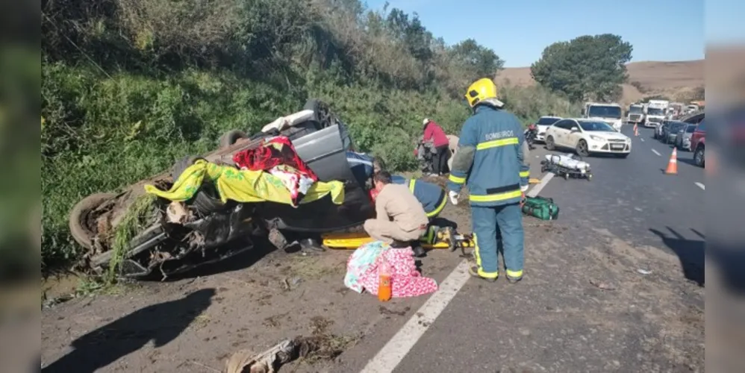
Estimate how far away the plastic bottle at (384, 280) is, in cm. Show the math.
Endpoints: (384, 259), (384, 301)
Physical span ≈ 36.5 cm
Span in the image = 301 − 259 = 42 px
Focal length ≈ 510 px
Distance from the camera = focal length × physical span ÷ span in the image = 510 × 36.5 ÷ 42 = 443.2 cm
